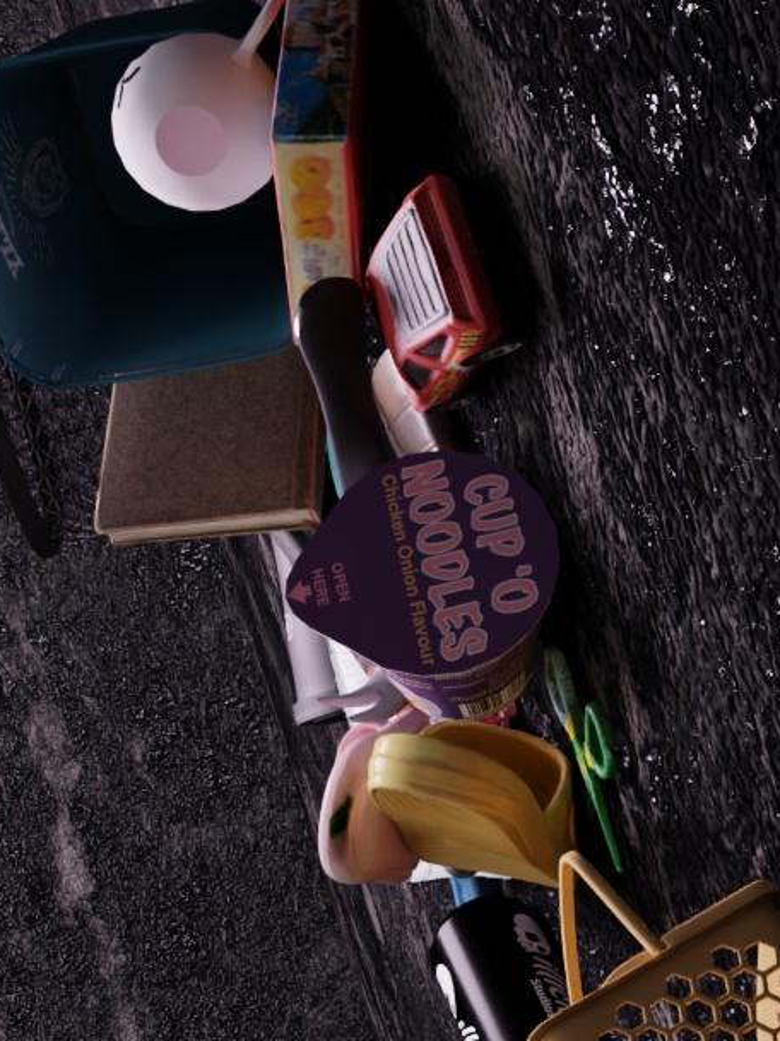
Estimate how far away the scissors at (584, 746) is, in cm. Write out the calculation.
Edges: (543, 650), (625, 865)
Physical span across the line of sight ≈ 12.1 cm
Span in the image = sqrt((625 - 543)^2 + (865 - 650)^2) = 230 px
Focal length ≈ 1570 px
Depth = focal length * physical span / span in the image = 1570 * 12.1 / 230 = 82.6 cm
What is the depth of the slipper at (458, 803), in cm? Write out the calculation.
Edges: (367, 787), (572, 787)
Physical span across the line of sight ≈ 11.4 cm
Span in the image = 572 - 367 = 205 px
Depth = focal length * physical span / span in the image = 1570 * 11.4 / 205 = 87.3 cm
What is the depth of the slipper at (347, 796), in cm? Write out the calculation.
Edges: (407, 707), (400, 884)
Physical span across the line of sight ≈ 10.6 cm
Span in the image = sqrt((407 - 400)^2 + (884 - 707)^2) = 177 px
Depth = focal length * physical span / span in the image = 1570 * 10.6 / 177 = 94.0 cm
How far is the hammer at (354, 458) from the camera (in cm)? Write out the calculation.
Edges: (335, 277), (366, 719)
Physical span across the line of sight ≈ 23.9 cm
Span in the image = sqrt((366 - 335)^2 + (719 - 277)^2) = 443 px
Depth = focal length * physical span / span in the image = 1570 * 23.9 / 443 = 84.7 cm
